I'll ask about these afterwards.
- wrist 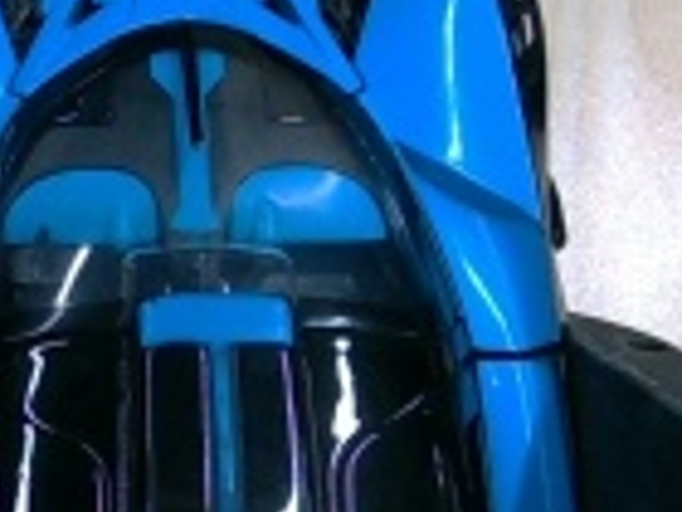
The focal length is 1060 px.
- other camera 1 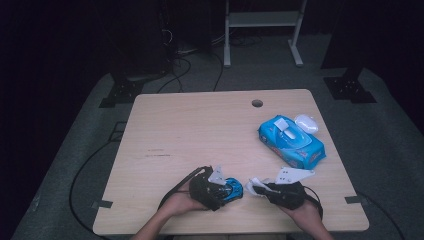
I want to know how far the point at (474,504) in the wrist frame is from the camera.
81 millimetres.
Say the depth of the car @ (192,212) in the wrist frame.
83 millimetres.
